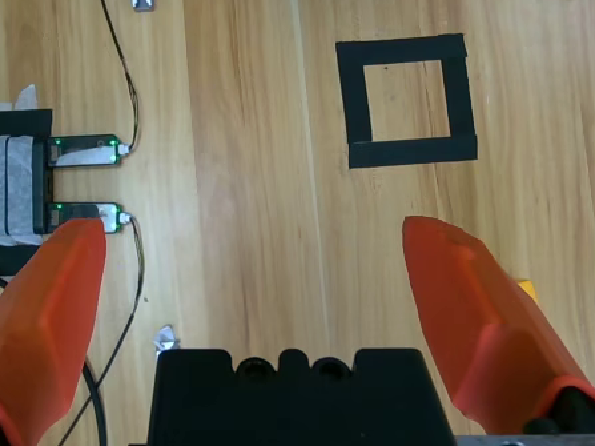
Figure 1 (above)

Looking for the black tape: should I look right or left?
right
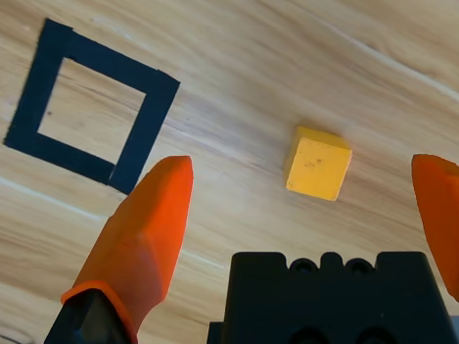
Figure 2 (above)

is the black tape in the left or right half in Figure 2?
left
